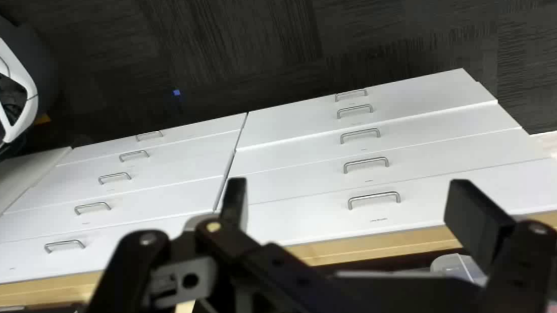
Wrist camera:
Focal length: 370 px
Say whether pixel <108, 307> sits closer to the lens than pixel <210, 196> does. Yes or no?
yes
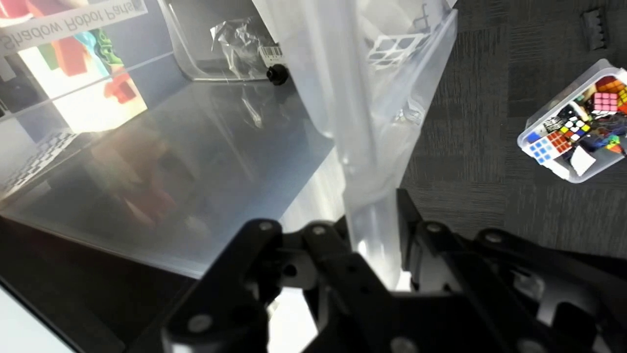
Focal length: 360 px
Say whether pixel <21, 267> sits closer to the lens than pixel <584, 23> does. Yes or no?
yes
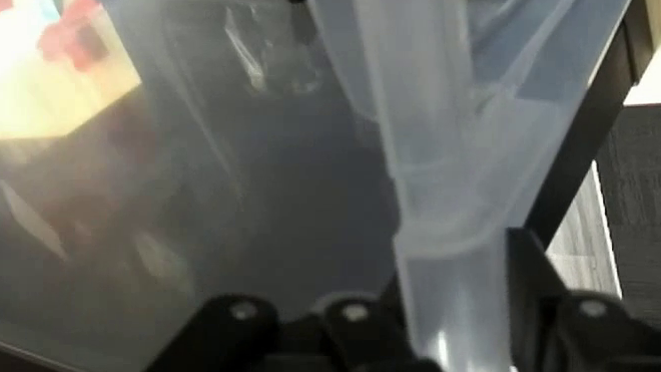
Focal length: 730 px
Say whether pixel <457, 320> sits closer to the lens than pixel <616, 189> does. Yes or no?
yes
